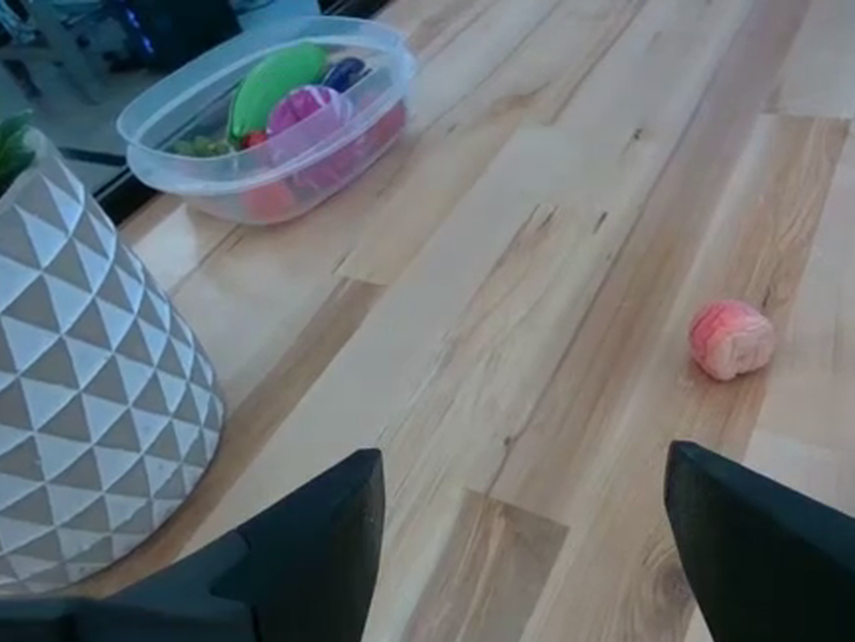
Input: The white patterned pot located at (24, 405) sits toward which compass direction, east or west, if this photo was taken with the camera level and looking south?
Output: east
Input: Is the horizontal gap from the white patterned pot located at (24, 405) to the right edge bigger than half the image width?
Output: yes
Input: Sideways bump of the small pink toy fruit located at (729, 332) with the gripper: leading edge is left or right, camera view?
Output: right
Input: If the wrist turned the camera toward the small pink toy fruit located at (729, 332), would it be turning left or right?
Output: right
